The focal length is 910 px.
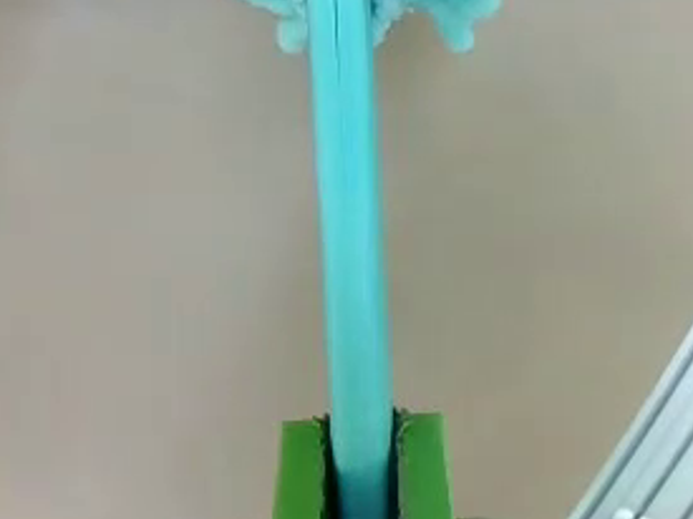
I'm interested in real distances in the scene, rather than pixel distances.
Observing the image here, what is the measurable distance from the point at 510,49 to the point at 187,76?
0.127 m

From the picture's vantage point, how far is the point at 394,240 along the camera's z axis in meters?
0.364

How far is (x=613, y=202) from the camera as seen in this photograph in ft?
1.177

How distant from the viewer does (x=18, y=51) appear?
0.351 m

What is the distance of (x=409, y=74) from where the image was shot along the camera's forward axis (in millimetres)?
350

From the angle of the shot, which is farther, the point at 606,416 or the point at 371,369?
the point at 606,416

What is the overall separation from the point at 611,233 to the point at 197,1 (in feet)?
0.621

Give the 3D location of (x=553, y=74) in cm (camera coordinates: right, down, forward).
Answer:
(8.1, -7.2, 34.8)

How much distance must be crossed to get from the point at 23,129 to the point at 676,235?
0.272 metres

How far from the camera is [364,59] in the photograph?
13.3cm

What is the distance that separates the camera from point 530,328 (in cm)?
37.1

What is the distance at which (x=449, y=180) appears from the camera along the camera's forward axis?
358 millimetres

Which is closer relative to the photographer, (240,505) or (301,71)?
(301,71)

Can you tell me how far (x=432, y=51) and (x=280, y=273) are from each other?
0.350ft

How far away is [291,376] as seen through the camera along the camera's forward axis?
0.379 meters

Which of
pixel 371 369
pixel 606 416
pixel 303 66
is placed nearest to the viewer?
pixel 371 369

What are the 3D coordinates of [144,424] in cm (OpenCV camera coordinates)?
(-8.6, 7.2, 38.6)

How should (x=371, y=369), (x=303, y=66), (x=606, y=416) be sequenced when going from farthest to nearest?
(x=606, y=416) > (x=303, y=66) > (x=371, y=369)

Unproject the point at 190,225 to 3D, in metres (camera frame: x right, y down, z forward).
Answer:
(-0.063, -0.013, 0.365)

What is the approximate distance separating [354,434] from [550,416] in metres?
0.263

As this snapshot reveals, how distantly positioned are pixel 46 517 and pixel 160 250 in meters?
0.142

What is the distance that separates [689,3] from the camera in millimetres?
340

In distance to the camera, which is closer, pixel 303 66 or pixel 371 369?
pixel 371 369
